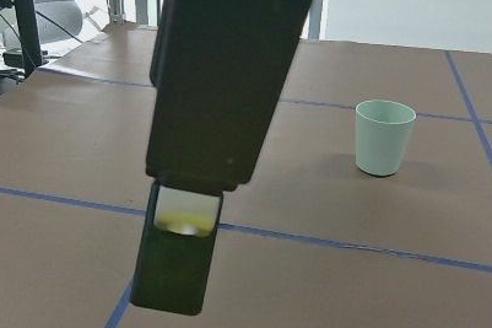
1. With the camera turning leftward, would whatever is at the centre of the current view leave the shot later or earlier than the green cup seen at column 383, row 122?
Later
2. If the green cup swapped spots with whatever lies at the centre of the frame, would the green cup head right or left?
Left
